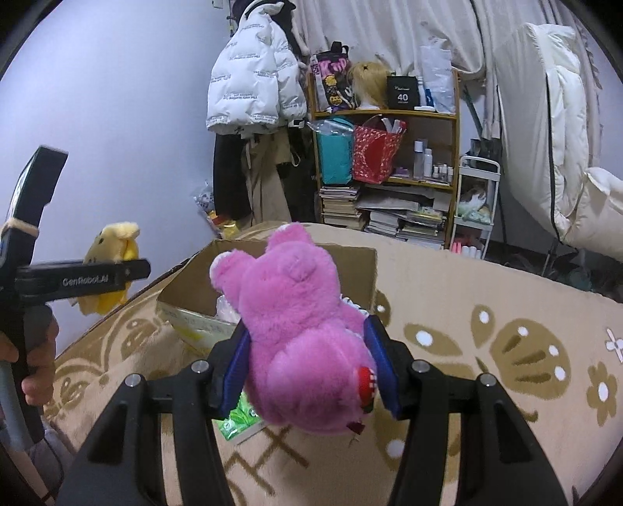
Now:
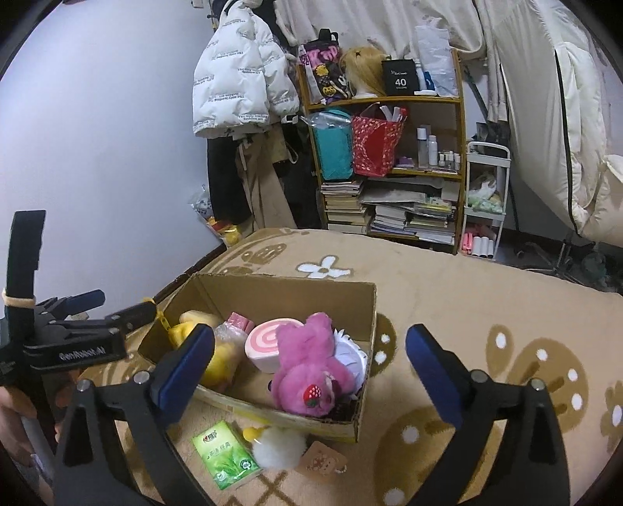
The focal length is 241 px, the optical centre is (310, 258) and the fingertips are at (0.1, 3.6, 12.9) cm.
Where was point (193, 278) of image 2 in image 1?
[211, 245]
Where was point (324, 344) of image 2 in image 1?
[329, 281]
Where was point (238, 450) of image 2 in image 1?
[246, 400]
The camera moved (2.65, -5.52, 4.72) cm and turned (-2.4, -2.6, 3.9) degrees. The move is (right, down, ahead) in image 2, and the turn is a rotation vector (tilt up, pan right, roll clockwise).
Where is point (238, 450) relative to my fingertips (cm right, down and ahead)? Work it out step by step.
In image 1: (246, 400)
Lens distortion: too large to triangulate
Depth by eye ≈ 18.3 cm
Right of the camera ≈ -7.6 cm
Down from the camera ≈ 20.2 cm
From the fingertips = (right, down, depth) − fingertips = (-7.6, 20.2, 18.3) − (0.1, 3.6, 12.9) = (-7.7, 16.6, 5.4) cm
Between the fingers? no
